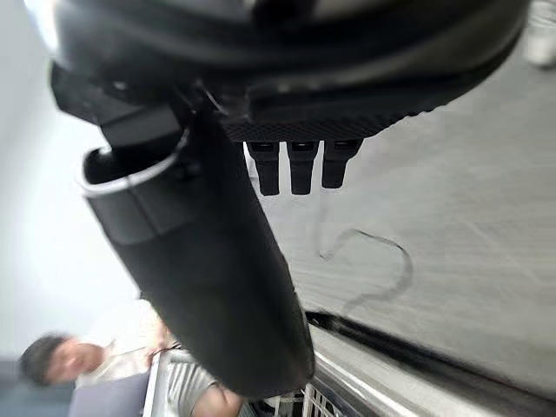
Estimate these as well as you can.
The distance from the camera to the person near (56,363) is 1129 mm.
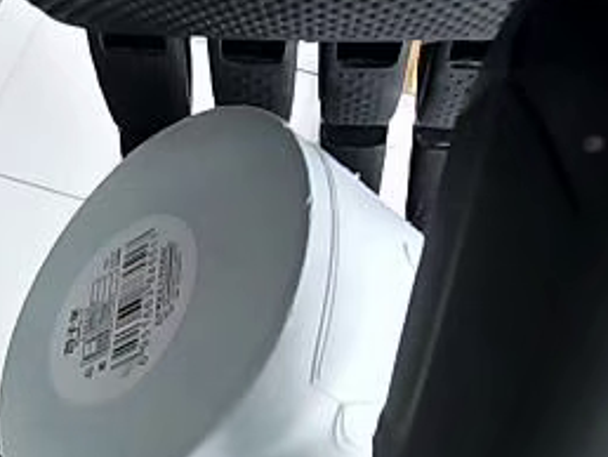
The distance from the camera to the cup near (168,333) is 97 mm.
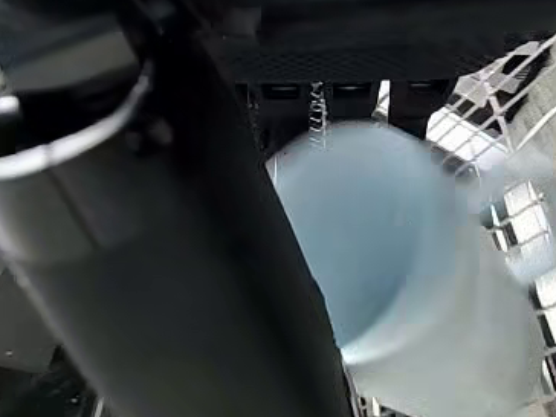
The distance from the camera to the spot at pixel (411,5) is 54 mm.
